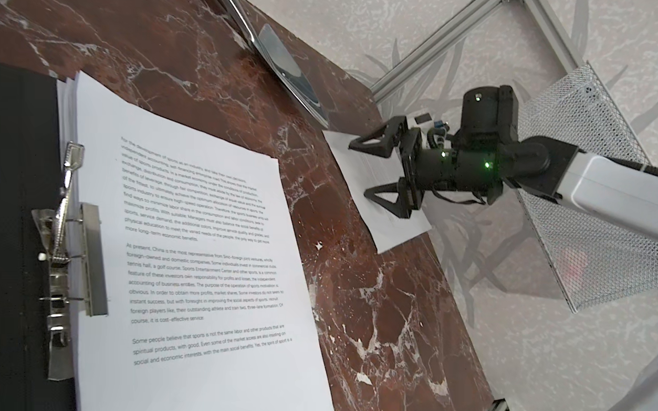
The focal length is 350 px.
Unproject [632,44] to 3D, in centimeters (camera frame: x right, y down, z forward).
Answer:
(54.2, -26.4, 65.2)

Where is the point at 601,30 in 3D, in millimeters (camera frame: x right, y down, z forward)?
(507, -299, 683)

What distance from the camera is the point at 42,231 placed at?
22.1 cm

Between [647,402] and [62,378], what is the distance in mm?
500

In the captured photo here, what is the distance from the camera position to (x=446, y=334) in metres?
0.62

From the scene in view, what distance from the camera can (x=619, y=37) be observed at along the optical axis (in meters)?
0.67

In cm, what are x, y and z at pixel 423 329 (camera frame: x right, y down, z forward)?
(15.4, 19.2, 55.8)

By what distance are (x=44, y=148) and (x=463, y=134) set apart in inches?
17.49

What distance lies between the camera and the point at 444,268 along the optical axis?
2.583ft

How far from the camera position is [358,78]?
0.89 metres

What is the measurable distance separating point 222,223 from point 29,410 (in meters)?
0.19

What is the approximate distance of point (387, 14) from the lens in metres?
0.77

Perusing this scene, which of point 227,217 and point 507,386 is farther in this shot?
point 507,386

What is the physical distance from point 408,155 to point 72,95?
0.36 m

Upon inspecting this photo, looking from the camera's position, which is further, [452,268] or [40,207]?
[452,268]

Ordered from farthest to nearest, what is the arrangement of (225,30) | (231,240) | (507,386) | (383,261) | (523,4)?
(523,4)
(507,386)
(383,261)
(225,30)
(231,240)

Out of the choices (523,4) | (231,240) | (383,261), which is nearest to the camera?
(231,240)

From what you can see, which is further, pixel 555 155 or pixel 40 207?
pixel 555 155

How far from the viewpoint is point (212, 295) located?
0.29 metres

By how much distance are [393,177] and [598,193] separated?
40.2 cm

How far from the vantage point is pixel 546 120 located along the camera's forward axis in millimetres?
701

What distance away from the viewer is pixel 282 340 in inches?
12.80

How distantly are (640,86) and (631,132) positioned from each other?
110 millimetres
